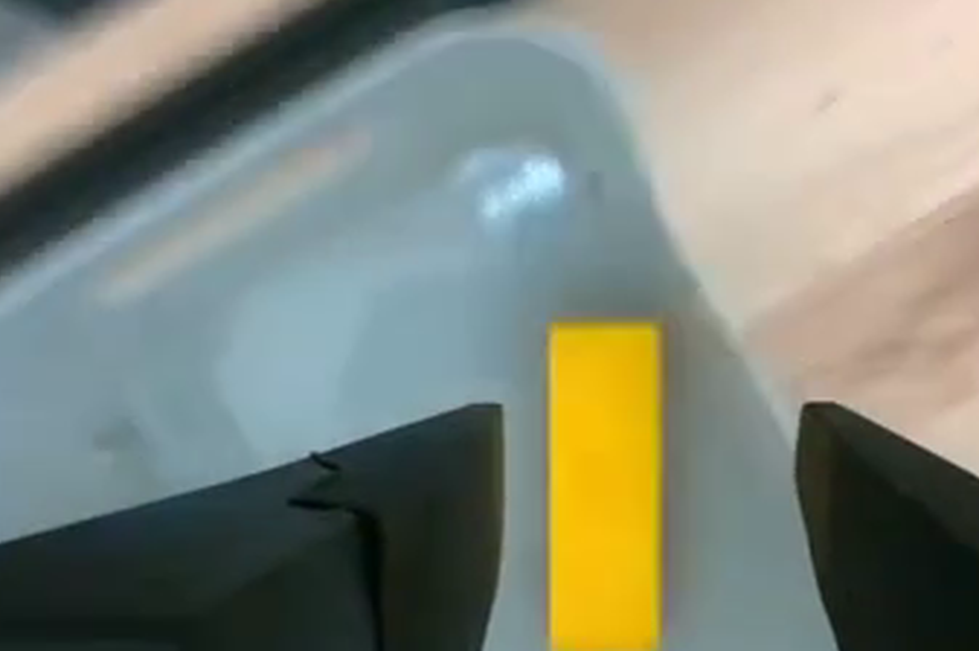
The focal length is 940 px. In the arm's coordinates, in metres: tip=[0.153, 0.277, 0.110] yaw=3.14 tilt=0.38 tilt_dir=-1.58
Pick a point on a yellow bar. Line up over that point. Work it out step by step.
Yellow bar: pixel (605, 478)
Going straight down, the gripper lands at: (613, 384)
Offset right in the image ≈ -0.002 m
Offset up in the image ≈ -0.021 m
Image right, in the arm's axes = (cos(yaw), sin(yaw)) = (cos(3.14), sin(3.14)) = (-1.000, 0.002)
Image up, in the arm's axes = (-sin(yaw), cos(yaw)) = (-0.002, -1.000)
Move = offset right · image right + offset up · image up = -0.002 · (-1.000, 0.002) + (-0.021) · (-0.002, -1.000) = (0.002, 0.021) m
Goal = tip + move = (0.153, 0.277) + (0.002, 0.021) = (0.155, 0.298) m
Length of the move = √(0.002² + 0.021²) = 0.021 m
Lined up already (within 0.02 m)? 0.021 ≥ 0.02, so no
